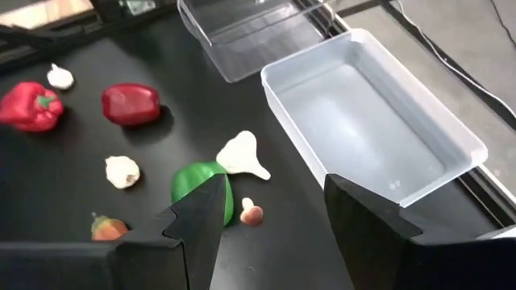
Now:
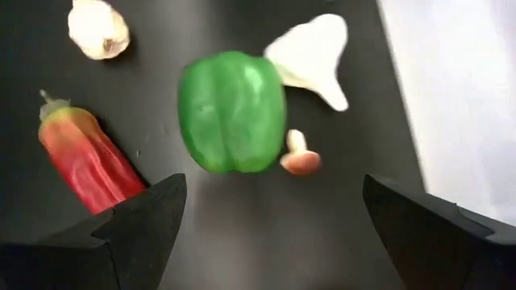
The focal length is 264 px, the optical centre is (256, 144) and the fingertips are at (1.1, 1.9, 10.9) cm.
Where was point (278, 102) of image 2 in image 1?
[225, 183]
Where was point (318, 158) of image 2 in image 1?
[260, 209]
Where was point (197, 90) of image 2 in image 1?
[180, 186]
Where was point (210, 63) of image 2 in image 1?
[184, 170]
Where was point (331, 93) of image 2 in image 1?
[259, 171]
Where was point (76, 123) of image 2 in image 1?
[114, 226]
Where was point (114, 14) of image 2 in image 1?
[130, 161]
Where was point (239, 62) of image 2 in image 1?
[199, 166]
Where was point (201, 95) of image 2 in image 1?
[183, 187]
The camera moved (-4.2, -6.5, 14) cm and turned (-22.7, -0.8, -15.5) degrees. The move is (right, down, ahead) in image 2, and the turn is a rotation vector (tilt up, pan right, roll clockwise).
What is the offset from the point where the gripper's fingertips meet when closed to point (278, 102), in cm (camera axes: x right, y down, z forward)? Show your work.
Match in image 1: (225, 183)
Lens distortion: small
Without the rotation = (225, 183) rotated by (22.7, 0.8, 15.5) degrees = (233, 68)
Shift in x = 233 - 278 = -45 px
Pixels from centre = 233 - 256 = -23 px
Depth = (focal length * move right - pixels from centre * move ahead) / shift = (264 * (-4.2) - (-23) * 14) / (-45) = (-1108.8 - (-322)) / (-45) = -786.8 / (-45) = 17.5 cm
Right of the camera = (x - centre x) * depth / focal length = (278 - 256) * 17.5 / 264 = 1.5 cm
Down from the camera = (y - centre y) * depth / focal length = (102 - 144) * 17.5 / 264 = -2.8 cm
Offset = (right, down, depth) - fingertips = (1.5, -2.8, 17.5) - (1.1, 1.9, 10.9) = (0.4, -4.7, 6.6) cm
Would closing now pinch that exact spot? no
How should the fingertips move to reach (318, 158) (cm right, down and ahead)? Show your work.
Match in image 1: (260, 209)
Lens distortion: small
Without the rotation = (260, 209) rotated by (22.7, 0.8, 15.5) degrees = (260, 103)
Shift in x = 260 - 318 = -58 px
Pixels from centre = 260 - 256 = 4 px
Depth = (focal length * move right - pixels from centre * move ahead) / shift = (264 * (-4.2) - 4 * 14) / (-58) = (-1108.8 - 56) / (-58) = -1164.8 / (-58) = 20.1 cm
Right of the camera = (x - centre x) * depth / focal length = (318 - 256) * 20.1 / 264 = 4.7 cm
Down from the camera = (y - centre y) * depth / focal length = (158 - 144) * 20.1 / 264 = 1.1 cm
Offset = (right, down, depth) - fingertips = (4.7, 1.1, 20.1) - (1.1, 1.9, 10.9) = (3.6, -0.8, 9.2) cm
Would closing now pinch that exact spot? no
